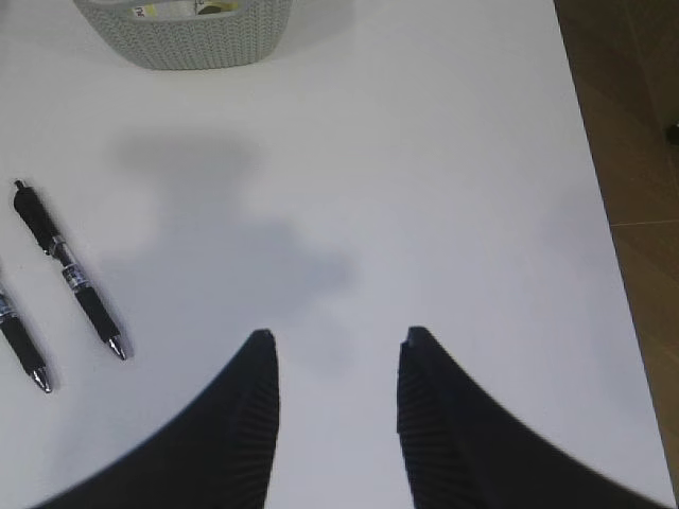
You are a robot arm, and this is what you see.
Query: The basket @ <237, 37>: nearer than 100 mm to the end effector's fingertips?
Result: Nope
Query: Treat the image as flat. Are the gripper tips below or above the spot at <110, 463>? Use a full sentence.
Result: In the image, the gripper tips are above the spot at <110, 463>.
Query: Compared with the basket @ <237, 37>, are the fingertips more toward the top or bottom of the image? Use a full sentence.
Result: The fingertips are closer to the bottom edge than the basket @ <237, 37>.
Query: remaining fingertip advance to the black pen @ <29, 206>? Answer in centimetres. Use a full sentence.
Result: The forward offset of the black pen @ <29, 206> from the gripper's fingertips along the tool axis is 23.9 cm.
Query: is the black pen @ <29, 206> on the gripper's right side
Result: Nope
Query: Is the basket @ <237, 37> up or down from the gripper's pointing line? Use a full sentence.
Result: For pointing at the basket @ <237, 37>, the required vertical shift in gripper coordinates is up.
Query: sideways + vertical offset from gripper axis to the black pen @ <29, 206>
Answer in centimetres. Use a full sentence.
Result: To center the black pen @ <29, 206> on the tool axis, the gripper moves 20.4 cm to the left and 5.7 cm down.
